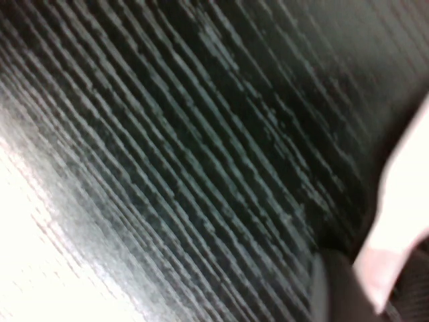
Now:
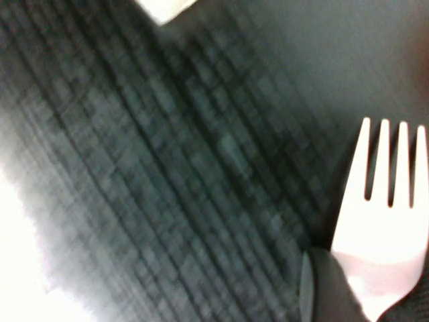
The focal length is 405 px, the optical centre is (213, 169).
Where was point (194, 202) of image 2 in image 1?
[183, 111]
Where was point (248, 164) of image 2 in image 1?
[235, 58]
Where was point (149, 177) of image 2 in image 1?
[132, 89]
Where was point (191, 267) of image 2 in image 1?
[191, 180]
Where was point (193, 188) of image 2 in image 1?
[180, 94]
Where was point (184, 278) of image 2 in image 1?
[186, 192]
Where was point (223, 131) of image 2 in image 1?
[203, 25]
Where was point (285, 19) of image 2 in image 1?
out of view
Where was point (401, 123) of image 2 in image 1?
out of view
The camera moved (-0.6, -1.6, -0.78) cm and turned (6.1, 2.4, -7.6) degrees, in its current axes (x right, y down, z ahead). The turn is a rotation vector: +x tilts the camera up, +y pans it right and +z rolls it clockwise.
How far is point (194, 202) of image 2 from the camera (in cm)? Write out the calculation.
In image 1: (183, 111)
Lens distortion: small
With the camera's turn undone = (183, 111) rotated by (-6.1, -2.4, 7.6) degrees = (171, 150)
Shift in y = 150 − 202 = -52 px
Pixels from centre = 150 − 169 = -19 px
Depth = (focal length × move down − pixels from centre × move ahead) / shift = (405 × (-1.6) − (-19) × (-0.78)) / (-52) = (-648 − 14.82) / (-52) = -662.82 / (-52) = 12.7 cm
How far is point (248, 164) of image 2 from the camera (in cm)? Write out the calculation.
In image 1: (235, 58)
Lens distortion: small
With the camera's turn undone = (235, 58) rotated by (-6.1, -2.4, 7.6) degrees = (229, 106)
Shift in y = 106 − 164 = -58 px
Pixels from centre = 106 − 169 = -63 px
Depth = (focal length × move down − pixels from centre × move ahead) / shift = (405 × (-1.6) − (-63) × (-0.78)) / (-58) = (-648 − 49.14) / (-58) = -697.14 / (-58) = 12.0 cm
